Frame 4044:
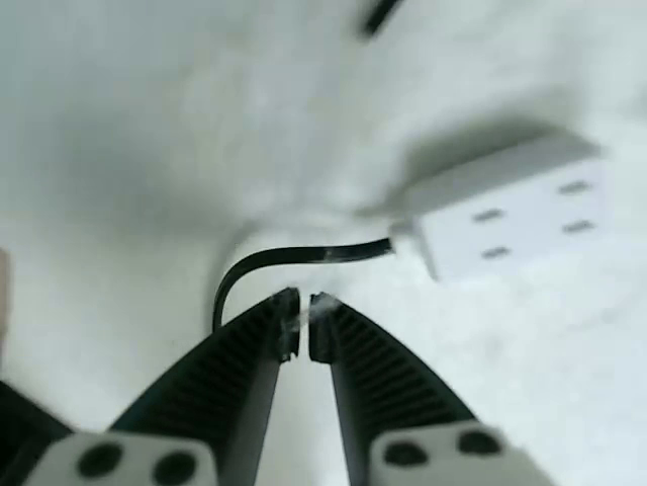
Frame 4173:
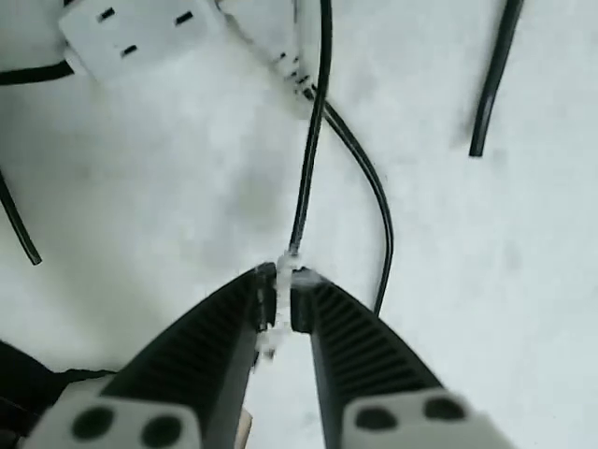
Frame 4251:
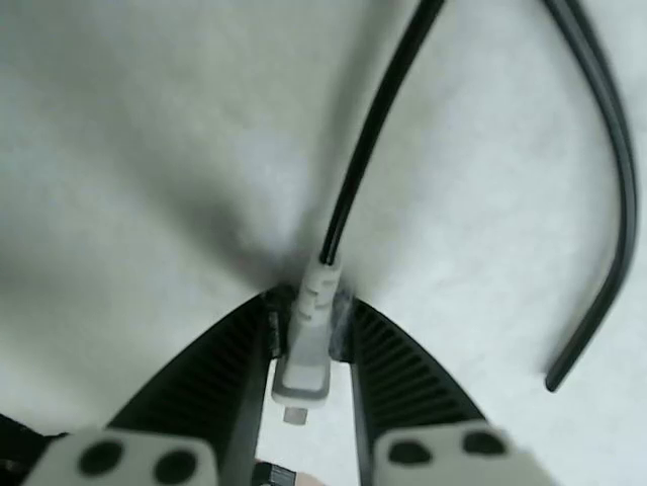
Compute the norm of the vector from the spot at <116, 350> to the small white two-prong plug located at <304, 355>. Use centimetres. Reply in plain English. The small white two-prong plug located at <304, 355> lies at a distance from the spot at <116, 350> of about 6.9 centimetres.
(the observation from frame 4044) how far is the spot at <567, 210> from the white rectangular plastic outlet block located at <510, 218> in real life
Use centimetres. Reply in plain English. A straight line from the white rectangular plastic outlet block located at <510, 218> to the spot at <567, 210> would be 1.4 centimetres long.
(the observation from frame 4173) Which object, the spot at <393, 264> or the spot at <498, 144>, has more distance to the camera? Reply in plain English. Checking the spot at <393, 264> against the spot at <498, 144>, the farther from the camera turns out to be the spot at <393, 264>.
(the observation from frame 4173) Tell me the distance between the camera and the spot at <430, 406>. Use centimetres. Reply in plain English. Along the camera's viewing axis, the spot at <430, 406> is 7.7 centimetres out.
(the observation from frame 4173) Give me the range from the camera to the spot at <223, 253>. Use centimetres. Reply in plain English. In camera coordinates, the spot at <223, 253> has a depth of 20.4 centimetres.
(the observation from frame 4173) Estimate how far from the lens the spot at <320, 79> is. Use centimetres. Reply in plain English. The photo places the spot at <320, 79> at a depth of 14.8 centimetres.
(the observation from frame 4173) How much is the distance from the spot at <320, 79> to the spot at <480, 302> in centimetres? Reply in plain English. The real-world distance between the spot at <320, 79> and the spot at <480, 302> is approximately 13.5 centimetres.
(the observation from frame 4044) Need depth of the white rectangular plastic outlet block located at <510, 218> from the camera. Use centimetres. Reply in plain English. The photo places the white rectangular plastic outlet block located at <510, 218> at a depth of 12.4 centimetres.
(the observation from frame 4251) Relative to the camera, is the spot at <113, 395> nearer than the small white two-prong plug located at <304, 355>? nope
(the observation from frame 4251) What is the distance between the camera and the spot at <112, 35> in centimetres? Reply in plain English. Measured from the camera, the spot at <112, 35> is 8.1 centimetres away.
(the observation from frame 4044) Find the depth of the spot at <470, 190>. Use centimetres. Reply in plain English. The spot at <470, 190> sits 12.4 centimetres from the camera.
